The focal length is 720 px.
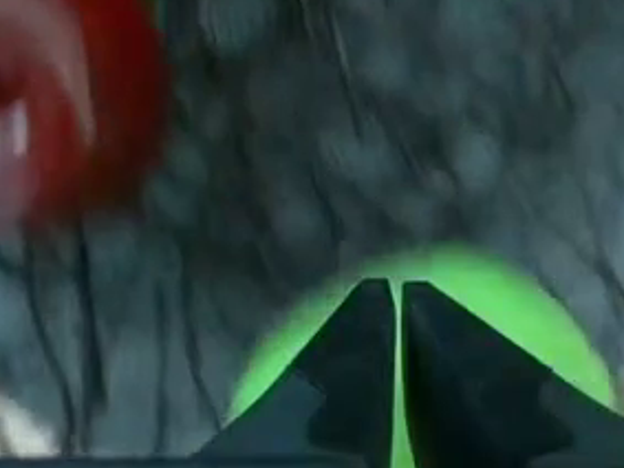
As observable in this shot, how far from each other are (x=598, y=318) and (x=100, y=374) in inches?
7.75

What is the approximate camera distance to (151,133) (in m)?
0.197

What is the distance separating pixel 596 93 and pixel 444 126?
5.6cm

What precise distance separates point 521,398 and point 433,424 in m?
0.018

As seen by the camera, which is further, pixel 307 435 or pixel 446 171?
pixel 446 171

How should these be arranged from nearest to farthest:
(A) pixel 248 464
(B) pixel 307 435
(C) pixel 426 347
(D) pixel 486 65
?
(A) pixel 248 464, (B) pixel 307 435, (C) pixel 426 347, (D) pixel 486 65

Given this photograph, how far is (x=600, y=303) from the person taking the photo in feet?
0.900

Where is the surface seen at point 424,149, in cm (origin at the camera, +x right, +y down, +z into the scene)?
(4.1, -3.1, 25.7)

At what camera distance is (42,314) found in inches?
11.14

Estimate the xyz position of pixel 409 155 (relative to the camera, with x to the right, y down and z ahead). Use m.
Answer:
(0.035, -0.029, 0.258)

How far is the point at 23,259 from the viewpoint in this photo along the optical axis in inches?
10.89

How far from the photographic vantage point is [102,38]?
0.581 feet

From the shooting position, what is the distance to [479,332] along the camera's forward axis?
0.281 feet

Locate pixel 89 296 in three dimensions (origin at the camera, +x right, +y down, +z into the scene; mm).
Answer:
(-85, 24, 279)

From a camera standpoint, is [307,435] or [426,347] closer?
[307,435]

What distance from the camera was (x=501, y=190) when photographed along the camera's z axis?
261mm

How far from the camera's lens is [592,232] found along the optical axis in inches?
10.48

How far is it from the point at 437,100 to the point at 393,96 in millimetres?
16

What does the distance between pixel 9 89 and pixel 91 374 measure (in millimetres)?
153

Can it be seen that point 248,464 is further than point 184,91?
No

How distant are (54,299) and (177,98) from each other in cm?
9.4

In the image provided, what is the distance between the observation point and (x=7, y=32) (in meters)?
0.165

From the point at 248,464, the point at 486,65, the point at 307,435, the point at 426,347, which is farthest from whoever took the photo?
the point at 486,65
